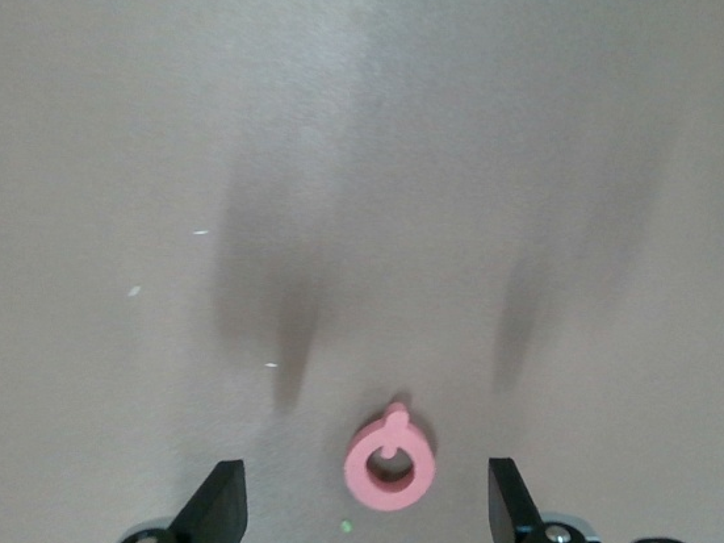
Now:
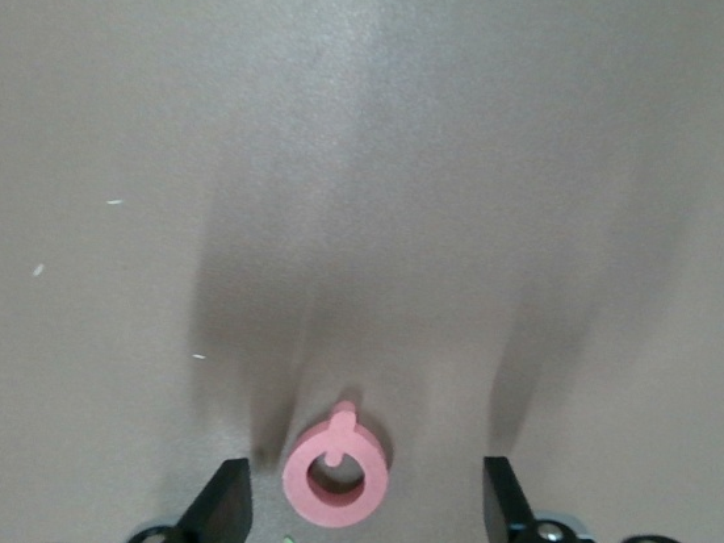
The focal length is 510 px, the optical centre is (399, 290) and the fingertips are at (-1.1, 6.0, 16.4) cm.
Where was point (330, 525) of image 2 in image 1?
[383, 509]
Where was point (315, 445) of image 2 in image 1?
[373, 441]
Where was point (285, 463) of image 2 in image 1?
[347, 456]
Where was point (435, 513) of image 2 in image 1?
[473, 498]
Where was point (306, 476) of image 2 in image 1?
[365, 467]
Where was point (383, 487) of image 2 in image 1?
[430, 475]
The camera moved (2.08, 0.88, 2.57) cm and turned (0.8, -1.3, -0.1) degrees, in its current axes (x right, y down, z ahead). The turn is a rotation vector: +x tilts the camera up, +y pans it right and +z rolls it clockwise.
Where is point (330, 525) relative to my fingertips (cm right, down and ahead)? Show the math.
Same point in image 1: (383, 509)
Lens distortion: small
With the camera's turn undone = (383, 509) rotated by (-0.8, 1.3, 0.1) degrees = (394, 517)
Disparity in x = 394 − 330 = 64 px
Pixels from centre = 394 − 399 = -5 px
Depth = (focal length × move right − pixels from centre × move ahead) ÷ disparity = (510 × 2.08 − (-5) × 2.57) ÷ 64 = (1060.8 − (-12.85)) ÷ 64 = 1073.65 ÷ 64 = 16.8 cm
Right of the camera = (x − centre x) × depth ÷ focal length = (330 − 399) × 16.8 ÷ 510 = -2.3 cm
Down from the camera = (y − centre y) × depth ÷ focal length = (525 − 290) × 16.8 ÷ 510 = 7.7 cm
From the fingertips = (right, down, depth) − fingertips = (-2.3, 7.7, 16.8) − (-1.1, 6.0, 16.4) = (-1.2, 1.7, 0.4) cm
Is that point where the fingertips would close? maybe
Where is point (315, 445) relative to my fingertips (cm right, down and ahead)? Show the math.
Same point in image 1: (373, 441)
Lens distortion: small
With the camera's turn undone = (373, 441) rotated by (-0.8, 1.3, 0.1) degrees = (384, 449)
Disparity in x = 384 − 315 = 69 px
Pixels from centre = 384 − 399 = -15 px
Depth = (focal length × move right − pixels from centre × move ahead) ÷ disparity = (510 × 2.08 − (-15) × 2.57) ÷ 69 = (1060.8 − (-38.55)) ÷ 69 = 1099.35 ÷ 69 = 15.9 cm
Right of the camera = (x − centre x) × depth ÷ focal length = (315 − 399) × 15.9 ÷ 510 = -2.6 cm
Down from the camera = (y − centre y) × depth ÷ focal length = (445 − 290) × 15.9 ÷ 510 = 4.8 cm
From the fingertips = (right, down, depth) − fingertips = (-2.6, 4.8, 15.9) − (-1.1, 6.0, 16.4) = (-1.5, -1.2, -0.5) cm
Is that point where the fingertips would close? maybe
